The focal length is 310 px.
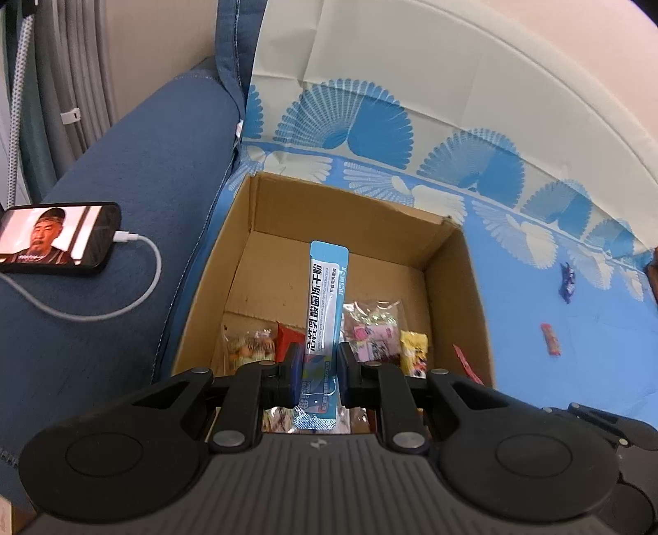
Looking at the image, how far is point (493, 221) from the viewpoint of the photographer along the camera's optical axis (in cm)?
59.5

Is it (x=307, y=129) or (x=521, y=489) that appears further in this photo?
(x=307, y=129)

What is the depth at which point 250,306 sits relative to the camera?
35.3 centimetres

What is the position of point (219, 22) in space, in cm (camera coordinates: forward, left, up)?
(37.3, 17.7, 43.8)

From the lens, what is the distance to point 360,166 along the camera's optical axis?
1.918 feet

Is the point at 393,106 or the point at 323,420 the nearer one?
the point at 323,420

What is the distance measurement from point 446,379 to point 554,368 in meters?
0.516

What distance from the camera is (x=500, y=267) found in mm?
522

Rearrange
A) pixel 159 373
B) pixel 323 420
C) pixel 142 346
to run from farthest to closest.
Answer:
pixel 159 373
pixel 142 346
pixel 323 420

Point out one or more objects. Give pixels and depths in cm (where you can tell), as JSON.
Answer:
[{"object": "light blue stick packet", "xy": [325, 300], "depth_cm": 16.2}, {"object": "small red candy", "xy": [550, 338], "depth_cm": 44.5}, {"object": "purple wrapped candy", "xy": [567, 282], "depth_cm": 52.7}, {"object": "open cardboard box", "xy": [348, 213], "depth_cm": 38.3}, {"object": "phone", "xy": [54, 238]}]

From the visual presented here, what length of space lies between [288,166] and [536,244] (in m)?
0.586

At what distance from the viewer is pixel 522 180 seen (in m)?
0.569

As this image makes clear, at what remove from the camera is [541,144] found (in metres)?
0.503

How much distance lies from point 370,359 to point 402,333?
0.159 ft

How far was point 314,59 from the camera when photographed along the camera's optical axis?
0.435 m

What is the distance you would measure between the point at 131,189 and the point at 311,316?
0.825 ft

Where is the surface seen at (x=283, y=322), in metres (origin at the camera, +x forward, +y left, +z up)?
(0.353, 0.044, -0.055)

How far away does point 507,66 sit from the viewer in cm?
40.4
